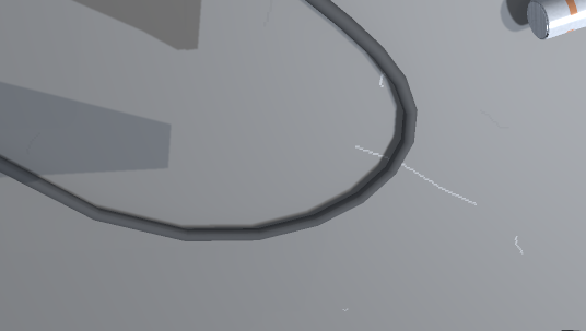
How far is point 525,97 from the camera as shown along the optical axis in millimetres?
169

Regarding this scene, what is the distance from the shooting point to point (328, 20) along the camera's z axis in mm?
147

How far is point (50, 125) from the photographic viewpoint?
0.149 meters

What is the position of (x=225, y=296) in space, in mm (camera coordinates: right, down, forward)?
(-22, 43, 193)

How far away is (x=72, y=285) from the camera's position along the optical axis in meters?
0.180

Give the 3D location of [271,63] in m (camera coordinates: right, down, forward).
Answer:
(-0.006, -0.026, 0.150)

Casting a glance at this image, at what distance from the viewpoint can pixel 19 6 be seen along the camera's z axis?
5.17 inches

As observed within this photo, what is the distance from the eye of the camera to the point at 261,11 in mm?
142

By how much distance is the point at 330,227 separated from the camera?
18.4cm

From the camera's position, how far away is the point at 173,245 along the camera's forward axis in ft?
0.582

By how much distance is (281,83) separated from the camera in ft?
0.505

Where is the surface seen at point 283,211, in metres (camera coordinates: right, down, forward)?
(-0.003, 0.014, 0.177)
